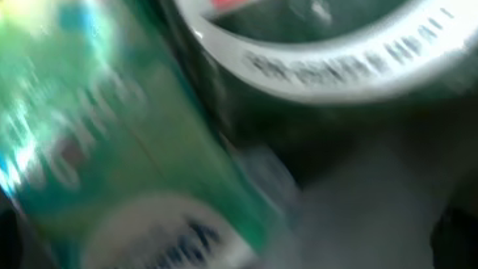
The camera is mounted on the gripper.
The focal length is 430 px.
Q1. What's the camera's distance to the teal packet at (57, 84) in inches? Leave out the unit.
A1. 3.3

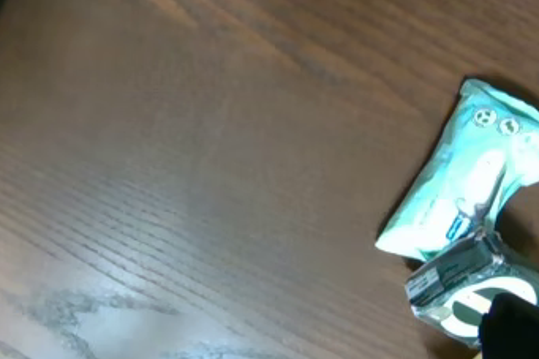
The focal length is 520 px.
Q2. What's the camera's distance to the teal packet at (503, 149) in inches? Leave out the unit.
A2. 12.2

